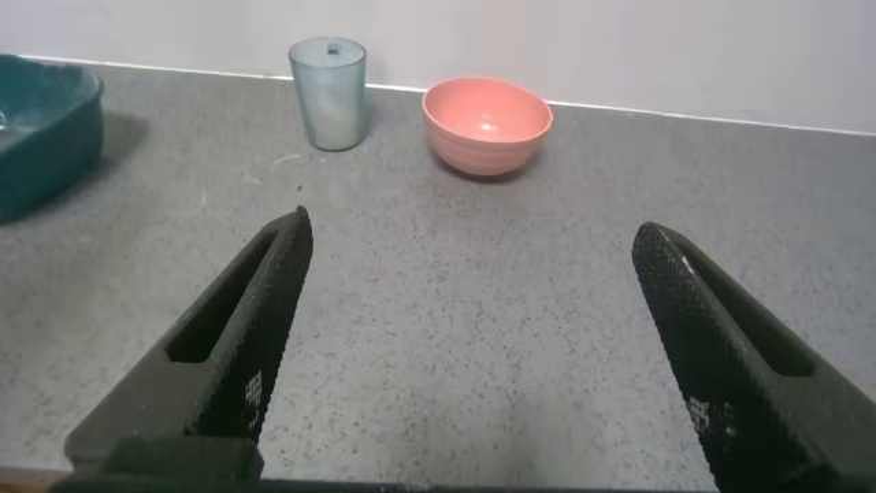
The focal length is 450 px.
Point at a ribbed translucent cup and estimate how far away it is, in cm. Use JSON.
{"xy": [333, 77], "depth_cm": 47.0}
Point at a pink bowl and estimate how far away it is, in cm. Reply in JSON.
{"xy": [487, 117], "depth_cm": 56.8}
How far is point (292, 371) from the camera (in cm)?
33.6
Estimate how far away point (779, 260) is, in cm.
46.2
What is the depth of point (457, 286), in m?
0.41
